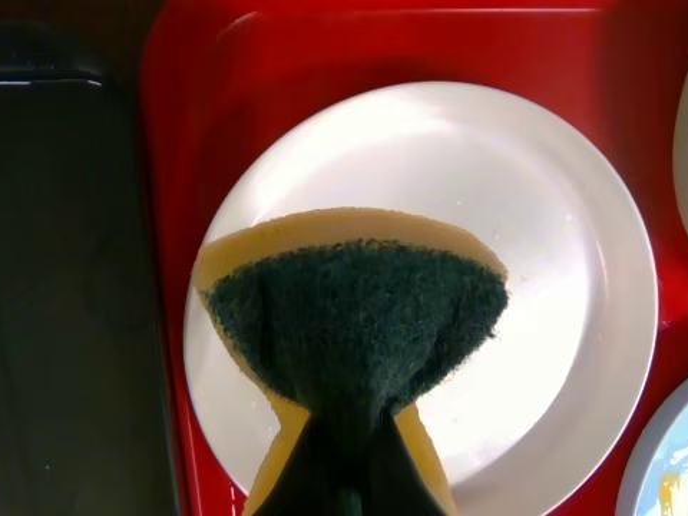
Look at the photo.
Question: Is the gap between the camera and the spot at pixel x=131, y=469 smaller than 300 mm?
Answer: yes

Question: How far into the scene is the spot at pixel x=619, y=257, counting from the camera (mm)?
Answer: 192 mm

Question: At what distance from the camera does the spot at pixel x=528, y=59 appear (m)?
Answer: 0.186 m

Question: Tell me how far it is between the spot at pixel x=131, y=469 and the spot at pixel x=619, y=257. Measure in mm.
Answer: 219 mm

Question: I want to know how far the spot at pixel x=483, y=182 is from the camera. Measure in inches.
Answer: 7.4 in

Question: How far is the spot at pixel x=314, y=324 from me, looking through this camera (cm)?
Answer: 7.8 cm

